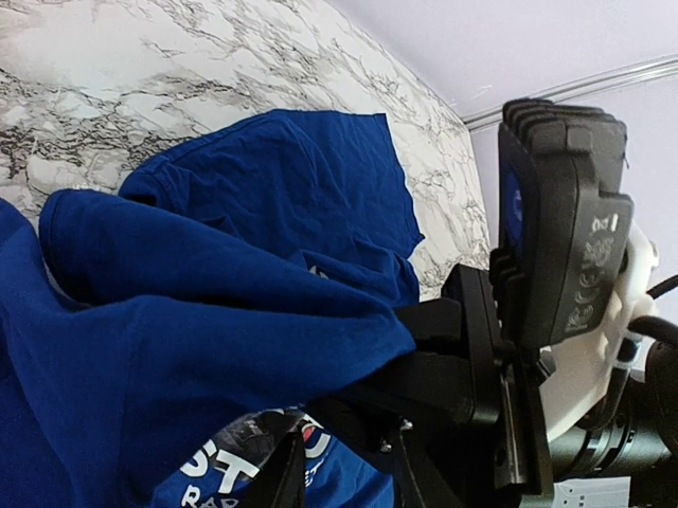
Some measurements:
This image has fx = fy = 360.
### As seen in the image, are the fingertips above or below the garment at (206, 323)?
below

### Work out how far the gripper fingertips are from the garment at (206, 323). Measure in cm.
5.3 cm

